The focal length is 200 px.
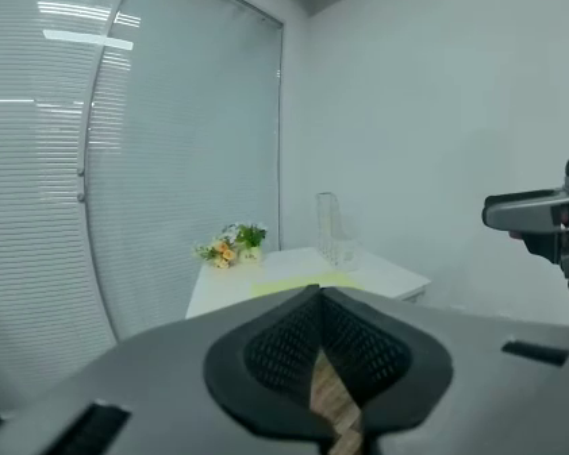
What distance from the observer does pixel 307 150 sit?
1507 millimetres

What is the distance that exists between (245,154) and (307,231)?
0.763 m

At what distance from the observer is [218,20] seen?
882 millimetres

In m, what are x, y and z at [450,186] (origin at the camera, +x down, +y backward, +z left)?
(-0.182, -0.818, -0.847)

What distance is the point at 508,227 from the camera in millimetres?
128

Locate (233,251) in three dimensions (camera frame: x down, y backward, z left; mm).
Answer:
(109, -913, 225)

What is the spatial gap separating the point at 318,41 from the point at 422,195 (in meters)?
1.545

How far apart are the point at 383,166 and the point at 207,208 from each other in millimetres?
1054

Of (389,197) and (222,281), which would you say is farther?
(389,197)

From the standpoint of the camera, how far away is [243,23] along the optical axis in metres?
0.985

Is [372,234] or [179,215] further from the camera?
[372,234]

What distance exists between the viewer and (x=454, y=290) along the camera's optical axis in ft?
2.856

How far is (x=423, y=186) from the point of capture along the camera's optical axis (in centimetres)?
92.8

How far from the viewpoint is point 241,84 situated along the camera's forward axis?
1098 millimetres

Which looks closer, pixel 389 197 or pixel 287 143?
pixel 389 197

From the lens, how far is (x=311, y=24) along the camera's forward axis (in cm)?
129.8

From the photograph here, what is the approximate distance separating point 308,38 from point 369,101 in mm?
970

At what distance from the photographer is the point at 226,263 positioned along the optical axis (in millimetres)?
896

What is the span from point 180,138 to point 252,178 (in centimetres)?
48.9

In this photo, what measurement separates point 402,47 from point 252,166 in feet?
4.114

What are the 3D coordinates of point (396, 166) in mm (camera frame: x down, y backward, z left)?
(-341, -1024, -646)
